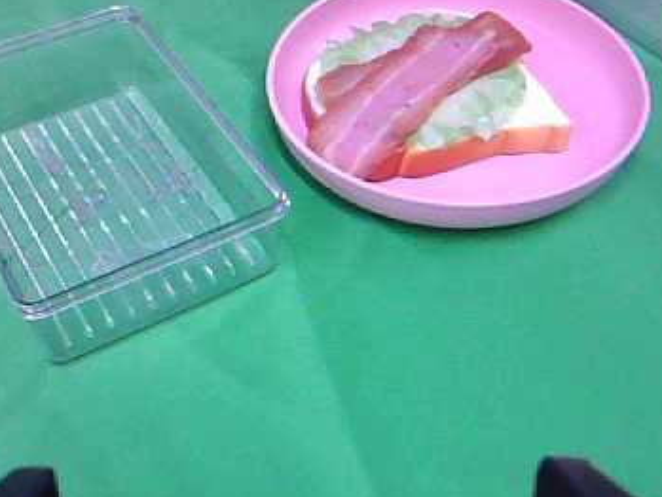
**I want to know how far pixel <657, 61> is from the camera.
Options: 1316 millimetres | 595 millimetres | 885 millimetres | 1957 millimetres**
595 millimetres

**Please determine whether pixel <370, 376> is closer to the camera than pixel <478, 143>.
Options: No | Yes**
Yes

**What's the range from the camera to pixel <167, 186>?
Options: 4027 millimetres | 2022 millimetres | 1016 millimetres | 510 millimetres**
510 millimetres

